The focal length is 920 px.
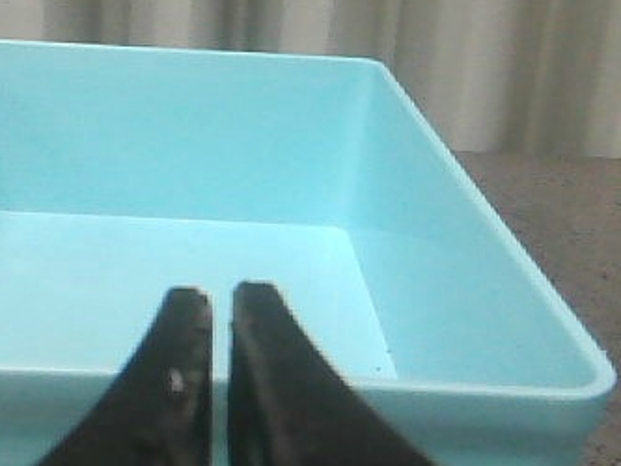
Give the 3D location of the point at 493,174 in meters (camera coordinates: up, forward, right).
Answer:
(0.043, 0.672, 0.129)

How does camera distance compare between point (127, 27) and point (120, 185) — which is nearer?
point (120, 185)

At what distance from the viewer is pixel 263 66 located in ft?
1.60

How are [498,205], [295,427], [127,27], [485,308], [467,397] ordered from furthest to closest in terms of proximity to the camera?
[127,27]
[498,205]
[485,308]
[467,397]
[295,427]

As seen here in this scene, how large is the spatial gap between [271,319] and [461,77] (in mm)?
611

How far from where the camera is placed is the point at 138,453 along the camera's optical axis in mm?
73

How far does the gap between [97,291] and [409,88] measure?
352 mm

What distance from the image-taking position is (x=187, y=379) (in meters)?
0.09

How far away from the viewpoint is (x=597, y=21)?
69.5 centimetres

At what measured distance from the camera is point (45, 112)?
1.585 feet

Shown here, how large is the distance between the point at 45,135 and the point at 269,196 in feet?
0.42

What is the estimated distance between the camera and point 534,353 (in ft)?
0.86

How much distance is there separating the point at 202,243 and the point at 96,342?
0.11 meters

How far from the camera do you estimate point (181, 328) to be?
0.10 m

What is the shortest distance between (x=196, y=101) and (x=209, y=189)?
0.05 m

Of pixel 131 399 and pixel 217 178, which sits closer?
pixel 131 399

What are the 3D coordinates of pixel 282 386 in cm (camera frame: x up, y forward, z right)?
(-1.4, 8.7, -0.3)

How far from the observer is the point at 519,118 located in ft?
2.34

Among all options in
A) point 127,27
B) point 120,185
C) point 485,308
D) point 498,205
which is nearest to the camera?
point 485,308

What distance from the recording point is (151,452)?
0.07 metres

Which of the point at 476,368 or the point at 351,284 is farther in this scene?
the point at 351,284

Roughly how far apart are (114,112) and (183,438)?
430mm

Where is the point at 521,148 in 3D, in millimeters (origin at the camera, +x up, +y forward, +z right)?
(66, 722, 160)
